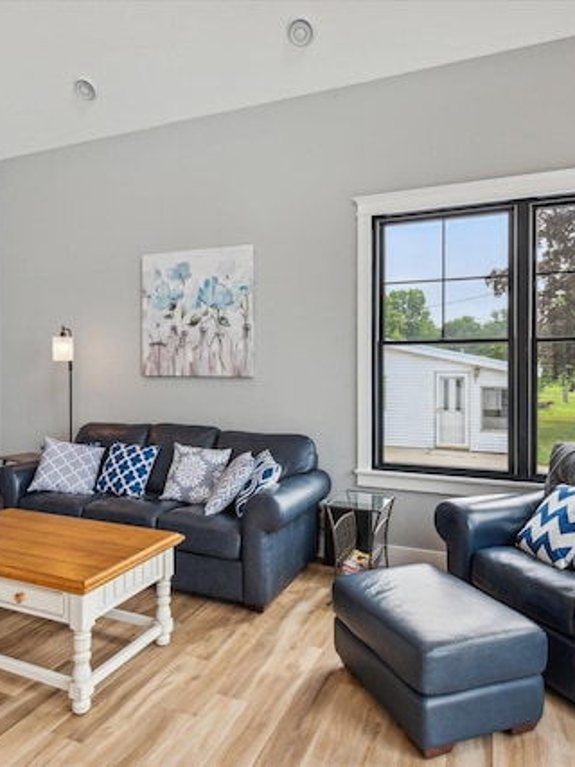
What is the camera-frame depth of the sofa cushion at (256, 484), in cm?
340.6
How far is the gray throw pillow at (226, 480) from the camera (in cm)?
340.0
